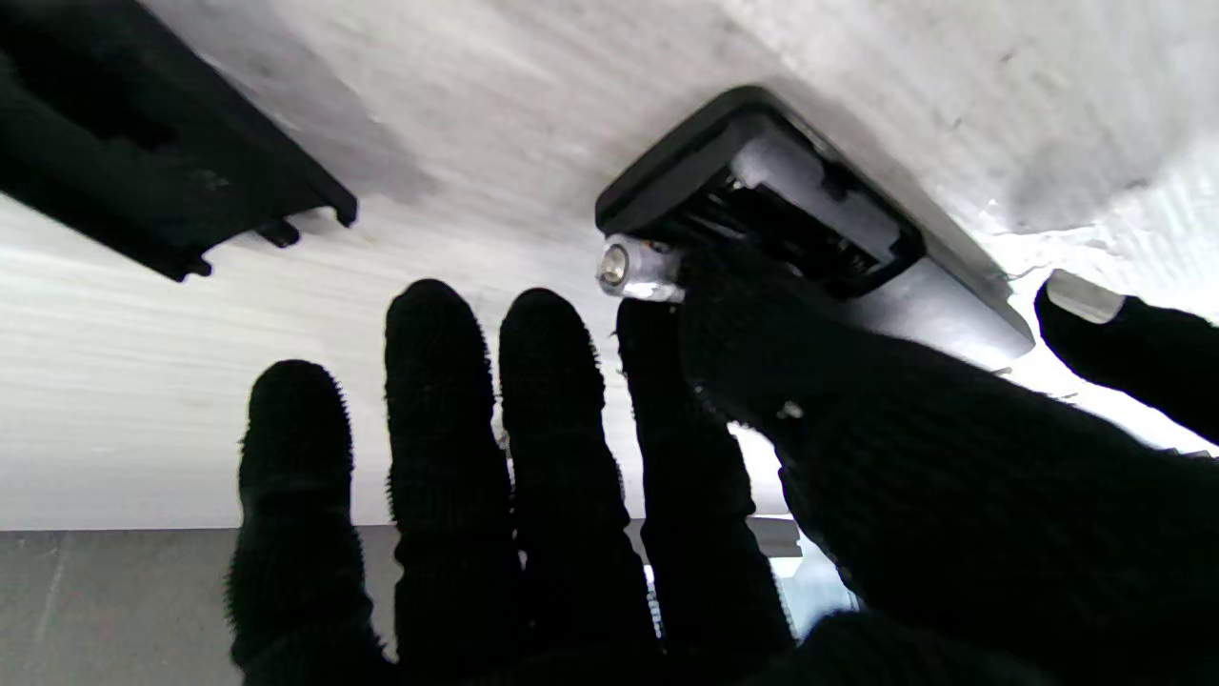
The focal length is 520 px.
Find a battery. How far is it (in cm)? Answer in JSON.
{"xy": [632, 271], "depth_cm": 8.9}
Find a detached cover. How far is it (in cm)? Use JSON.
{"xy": [164, 182], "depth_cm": 7.6}
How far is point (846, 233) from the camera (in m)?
0.095
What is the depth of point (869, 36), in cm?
7.2
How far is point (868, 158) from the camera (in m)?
0.094
